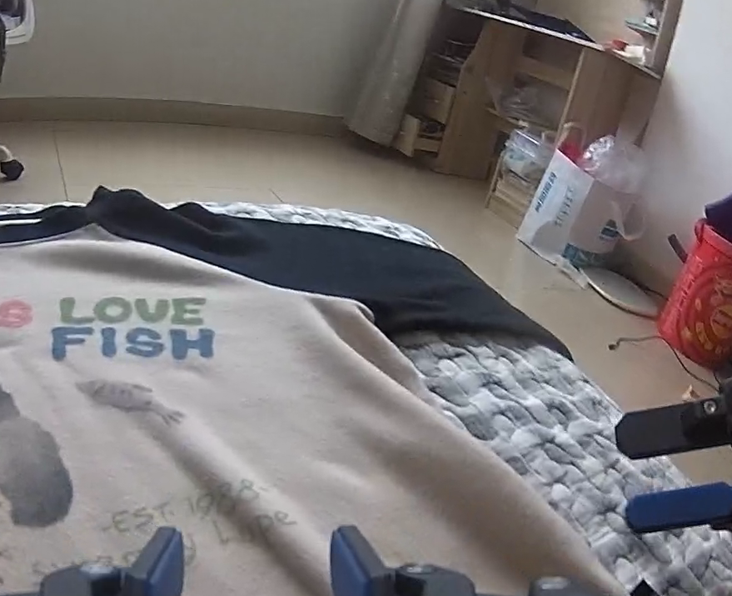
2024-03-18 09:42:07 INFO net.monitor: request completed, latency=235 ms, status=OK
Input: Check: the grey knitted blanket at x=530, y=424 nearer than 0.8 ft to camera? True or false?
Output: false
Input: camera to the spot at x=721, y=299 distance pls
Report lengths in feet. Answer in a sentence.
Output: From where the picture was taken, the spot at x=721, y=299 is about 5 ft away.
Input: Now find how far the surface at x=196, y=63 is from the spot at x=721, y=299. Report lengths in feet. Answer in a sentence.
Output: The segment joining the spot at x=721, y=299 and the surface at x=196, y=63 has a length of 7 ft.
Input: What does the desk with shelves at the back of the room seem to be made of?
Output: It seems to be made of light-coloured wood.
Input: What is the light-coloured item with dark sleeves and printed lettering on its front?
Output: It is a sweatshirt with a beige body and black sleeves.
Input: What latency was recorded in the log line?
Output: 235 ms
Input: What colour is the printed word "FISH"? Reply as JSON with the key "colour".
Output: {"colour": "blue"}
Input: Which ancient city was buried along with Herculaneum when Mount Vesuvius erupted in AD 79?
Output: Pompeii
